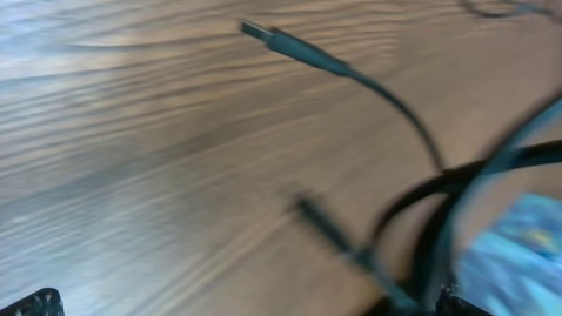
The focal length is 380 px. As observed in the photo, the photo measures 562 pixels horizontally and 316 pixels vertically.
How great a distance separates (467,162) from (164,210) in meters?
0.50

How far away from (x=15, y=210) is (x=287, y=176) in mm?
205

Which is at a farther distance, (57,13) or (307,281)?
(307,281)

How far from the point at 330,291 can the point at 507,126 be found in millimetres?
459

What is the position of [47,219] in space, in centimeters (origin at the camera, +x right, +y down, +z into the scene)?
(-13.4, 3.5, 20.7)

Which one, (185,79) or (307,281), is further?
(307,281)

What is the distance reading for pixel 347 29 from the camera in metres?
0.35

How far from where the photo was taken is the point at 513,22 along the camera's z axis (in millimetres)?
585

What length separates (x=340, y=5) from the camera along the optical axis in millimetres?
333

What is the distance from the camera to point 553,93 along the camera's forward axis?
2.616ft

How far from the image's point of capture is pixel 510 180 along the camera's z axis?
0.76 metres

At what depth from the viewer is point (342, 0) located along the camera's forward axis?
0.33 m

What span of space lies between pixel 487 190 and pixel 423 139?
0.934 ft

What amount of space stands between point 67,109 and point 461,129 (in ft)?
1.67

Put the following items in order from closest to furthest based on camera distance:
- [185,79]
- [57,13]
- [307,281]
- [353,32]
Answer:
[57,13]
[185,79]
[353,32]
[307,281]

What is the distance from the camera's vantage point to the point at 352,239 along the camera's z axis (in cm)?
42.8

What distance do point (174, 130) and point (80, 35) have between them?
3.11 inches

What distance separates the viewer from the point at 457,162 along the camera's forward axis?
57.3 cm

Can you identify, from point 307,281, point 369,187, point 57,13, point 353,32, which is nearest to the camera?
point 57,13

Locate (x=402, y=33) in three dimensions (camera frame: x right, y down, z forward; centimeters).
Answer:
(12.3, -12.7, 40.4)

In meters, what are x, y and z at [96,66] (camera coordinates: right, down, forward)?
(-0.104, -0.052, 0.210)

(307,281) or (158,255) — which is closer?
(158,255)

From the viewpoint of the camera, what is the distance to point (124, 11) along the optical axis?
0.21 m
